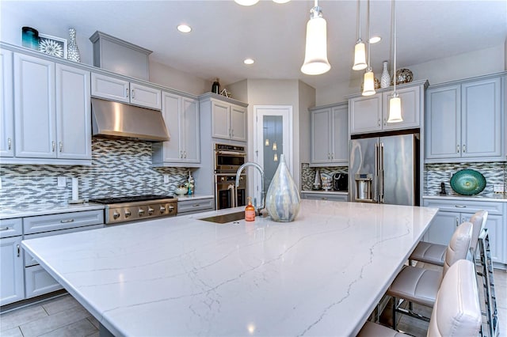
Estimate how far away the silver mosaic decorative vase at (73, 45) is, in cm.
278.9
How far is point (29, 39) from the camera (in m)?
2.520
